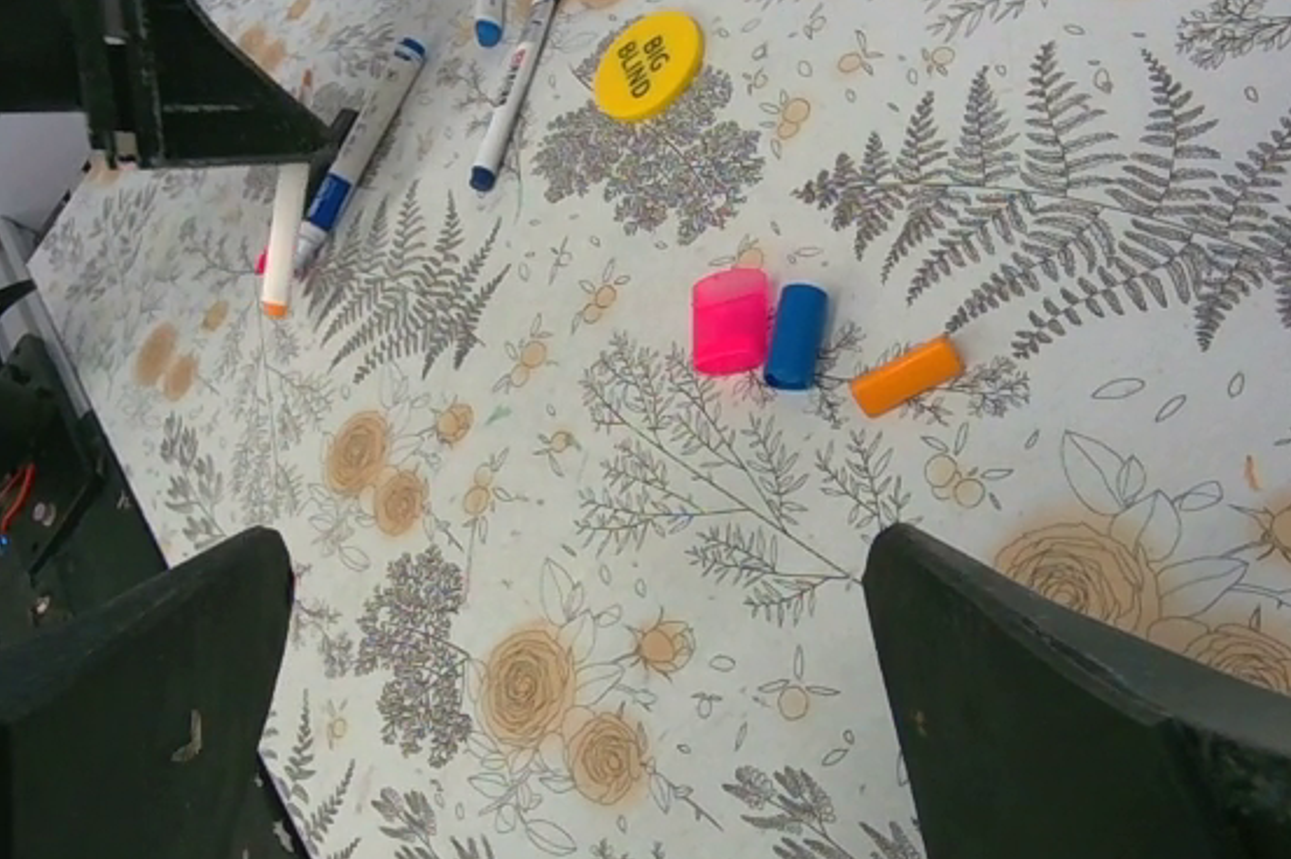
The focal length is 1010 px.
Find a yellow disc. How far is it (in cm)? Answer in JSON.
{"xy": [650, 64], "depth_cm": 40.9}
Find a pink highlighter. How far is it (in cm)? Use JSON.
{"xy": [734, 295], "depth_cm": 33.1}
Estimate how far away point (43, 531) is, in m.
0.573
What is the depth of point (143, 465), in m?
0.548
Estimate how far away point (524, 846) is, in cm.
31.9
